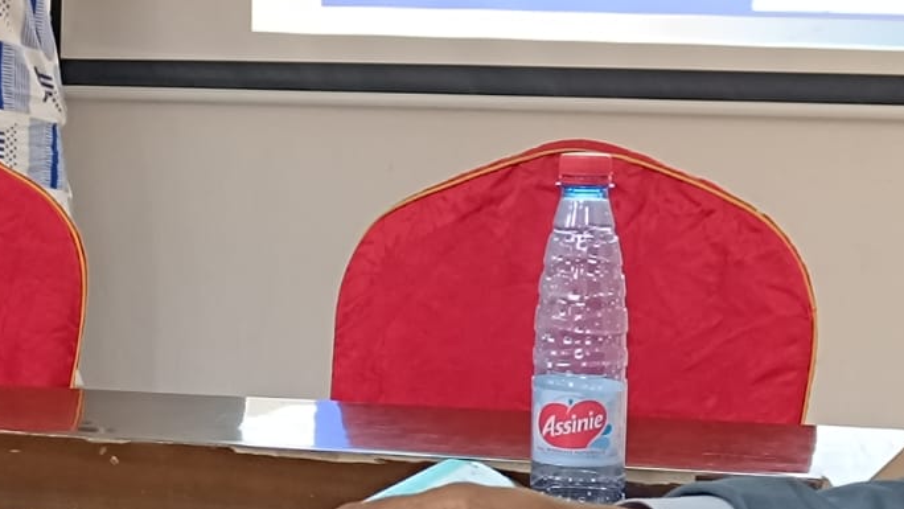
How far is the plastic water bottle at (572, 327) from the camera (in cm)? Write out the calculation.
Opposite edges: (579, 151), (579, 502)
Real span: about 28.4 cm
Apparent span = 502 - 151 = 351 px
Focal length: about 2030 px
Depth = focal length * real span / apparent span = 2030 * 28.4 / 351 = 164.3 cm
